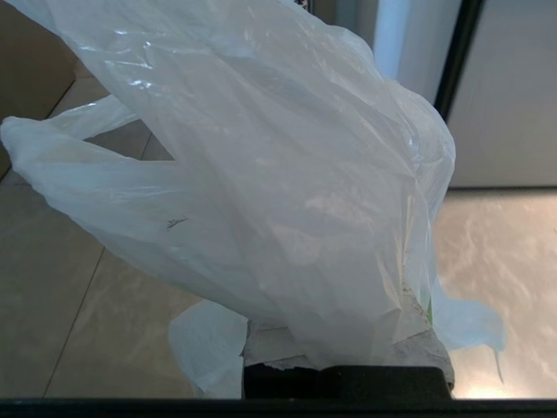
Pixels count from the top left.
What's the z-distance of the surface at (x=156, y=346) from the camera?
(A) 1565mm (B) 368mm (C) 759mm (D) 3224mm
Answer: C
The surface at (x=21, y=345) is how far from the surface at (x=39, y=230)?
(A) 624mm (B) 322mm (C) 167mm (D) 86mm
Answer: B
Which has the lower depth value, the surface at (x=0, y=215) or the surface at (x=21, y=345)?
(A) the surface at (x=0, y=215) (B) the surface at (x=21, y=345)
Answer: B
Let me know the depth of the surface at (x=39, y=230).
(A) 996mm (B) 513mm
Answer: A
